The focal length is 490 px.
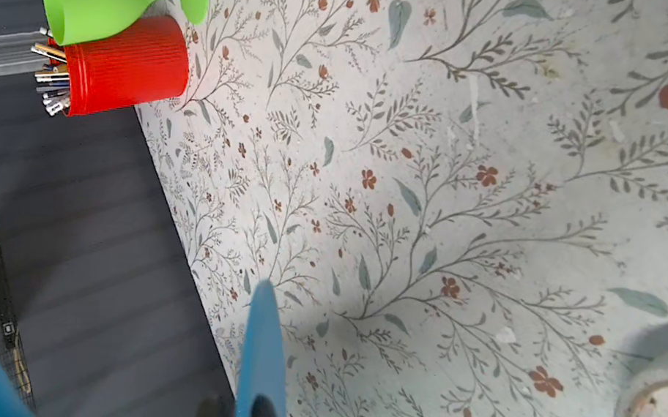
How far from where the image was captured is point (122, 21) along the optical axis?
478mm

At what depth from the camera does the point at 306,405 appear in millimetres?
592

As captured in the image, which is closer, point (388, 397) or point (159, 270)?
point (388, 397)

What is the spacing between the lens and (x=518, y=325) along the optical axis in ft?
1.152

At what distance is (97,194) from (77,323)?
19.3 centimetres

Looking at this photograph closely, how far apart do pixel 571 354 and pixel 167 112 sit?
0.574m

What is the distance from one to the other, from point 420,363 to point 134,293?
0.502 m

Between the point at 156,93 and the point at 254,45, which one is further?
the point at 156,93

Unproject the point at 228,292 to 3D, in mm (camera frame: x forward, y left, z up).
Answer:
(688, 153, -108)

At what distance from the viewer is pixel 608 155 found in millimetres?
280

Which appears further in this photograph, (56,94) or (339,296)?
(56,94)

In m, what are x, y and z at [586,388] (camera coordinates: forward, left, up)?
(0.330, -0.138, -0.093)

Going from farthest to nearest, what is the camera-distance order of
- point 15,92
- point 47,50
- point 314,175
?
1. point 15,92
2. point 47,50
3. point 314,175

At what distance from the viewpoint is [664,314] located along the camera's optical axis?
0.286 m

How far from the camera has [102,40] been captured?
1.734 feet

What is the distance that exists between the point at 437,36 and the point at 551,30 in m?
0.071

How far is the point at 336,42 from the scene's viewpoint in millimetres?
397

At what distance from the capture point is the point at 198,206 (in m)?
0.694

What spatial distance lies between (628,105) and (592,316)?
0.112 meters

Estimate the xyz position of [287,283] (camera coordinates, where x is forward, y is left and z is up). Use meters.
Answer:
(0.554, 0.057, -0.075)

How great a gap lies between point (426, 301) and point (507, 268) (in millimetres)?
79

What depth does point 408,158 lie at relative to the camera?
14.89 inches

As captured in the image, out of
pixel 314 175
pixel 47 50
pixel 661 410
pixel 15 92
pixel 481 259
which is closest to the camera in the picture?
pixel 661 410
